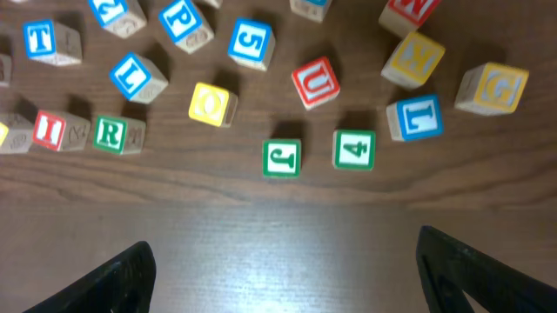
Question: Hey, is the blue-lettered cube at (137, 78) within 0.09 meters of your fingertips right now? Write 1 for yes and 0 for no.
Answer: 0

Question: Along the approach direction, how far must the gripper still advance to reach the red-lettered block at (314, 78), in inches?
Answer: Around 6 inches forward.

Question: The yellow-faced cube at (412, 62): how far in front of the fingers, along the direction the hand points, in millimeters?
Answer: 152 millimeters from the fingertips.

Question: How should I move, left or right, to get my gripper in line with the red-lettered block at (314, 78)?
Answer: Right.

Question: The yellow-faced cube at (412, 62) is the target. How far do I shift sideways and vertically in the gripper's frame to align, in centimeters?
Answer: It's 10 centimeters to the right and 5 centimeters up in the gripper's frame.

